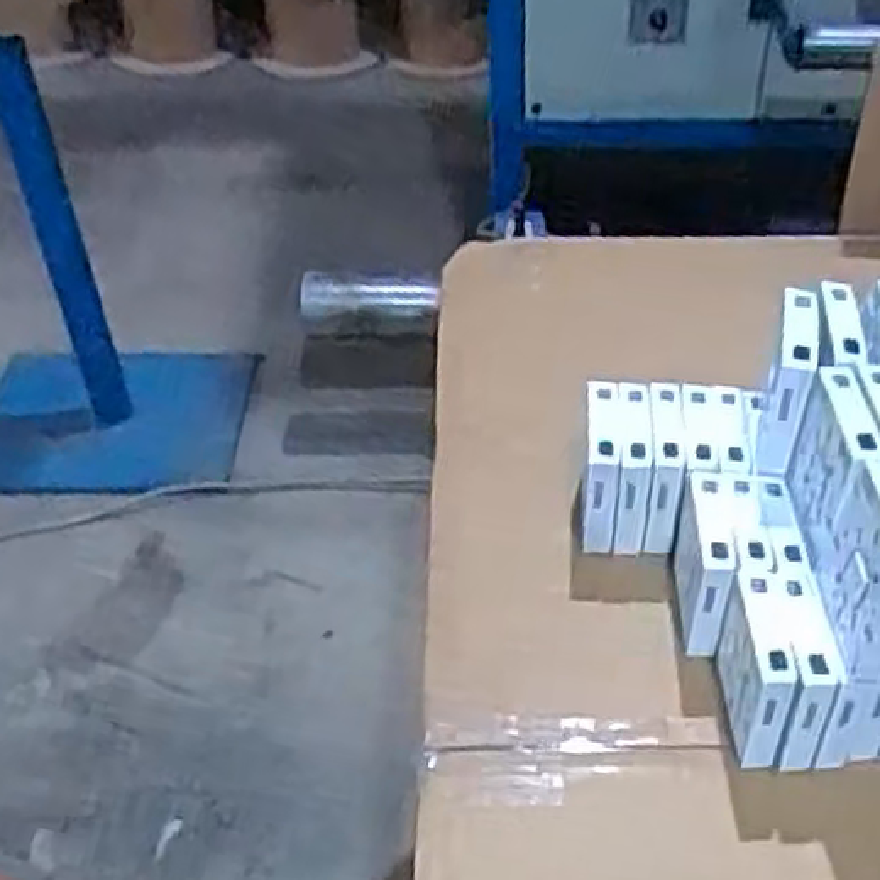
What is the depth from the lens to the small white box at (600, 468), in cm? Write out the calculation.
Edges: (606, 380), (596, 555)
Physical size across the line of sight ≈ 12.4 cm
Size in pixels = sqrt((606 - 596)^2 + (555 - 380)^2) = 175 px
Focal length ≈ 1170 px
Distance from the camera = focal length * physical size / size in pixels = 1170 * 12.4 / 175 = 82.9 cm
